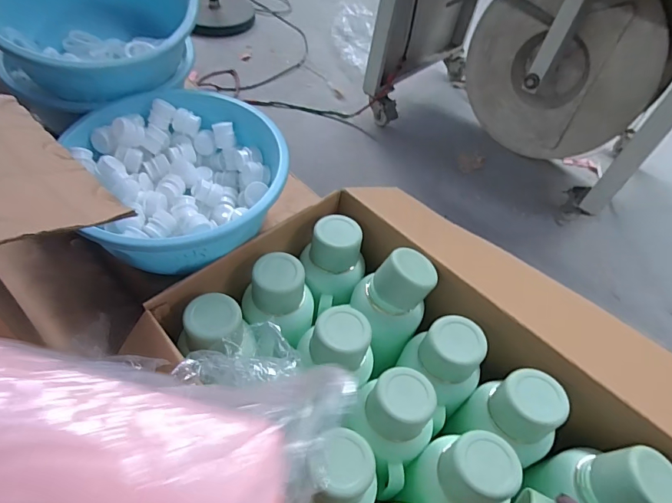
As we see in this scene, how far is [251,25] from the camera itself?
1.732m

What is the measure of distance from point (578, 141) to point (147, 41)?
1.078m

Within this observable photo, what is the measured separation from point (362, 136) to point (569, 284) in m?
0.720

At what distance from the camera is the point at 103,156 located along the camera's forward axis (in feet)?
2.194

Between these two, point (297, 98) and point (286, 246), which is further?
point (297, 98)

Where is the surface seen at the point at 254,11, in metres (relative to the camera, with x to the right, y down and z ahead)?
(-0.331, -0.938, 1.784)

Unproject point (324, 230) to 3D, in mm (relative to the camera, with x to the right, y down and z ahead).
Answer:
(-23, -33, 744)

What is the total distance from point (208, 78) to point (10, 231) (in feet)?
3.982

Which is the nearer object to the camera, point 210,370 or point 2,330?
point 2,330

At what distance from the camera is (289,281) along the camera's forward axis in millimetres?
676

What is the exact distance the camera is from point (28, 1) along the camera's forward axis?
0.769 meters

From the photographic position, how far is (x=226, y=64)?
1.541 meters

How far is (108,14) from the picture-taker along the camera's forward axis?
920 millimetres

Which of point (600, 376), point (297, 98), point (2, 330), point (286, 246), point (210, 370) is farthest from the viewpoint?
point (297, 98)

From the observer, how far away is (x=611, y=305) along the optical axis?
1.043m

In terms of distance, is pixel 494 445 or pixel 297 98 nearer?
pixel 494 445

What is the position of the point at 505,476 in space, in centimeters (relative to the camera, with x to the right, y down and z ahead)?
(20.2, 27.2, 51.9)

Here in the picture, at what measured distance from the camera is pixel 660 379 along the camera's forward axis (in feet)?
2.075

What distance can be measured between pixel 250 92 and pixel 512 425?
1.271 metres

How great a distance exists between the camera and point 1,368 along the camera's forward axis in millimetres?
190

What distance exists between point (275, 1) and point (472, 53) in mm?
997

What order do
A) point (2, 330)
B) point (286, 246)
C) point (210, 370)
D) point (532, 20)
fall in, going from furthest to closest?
point (532, 20) > point (286, 246) > point (210, 370) > point (2, 330)

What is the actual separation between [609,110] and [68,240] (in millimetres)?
1258
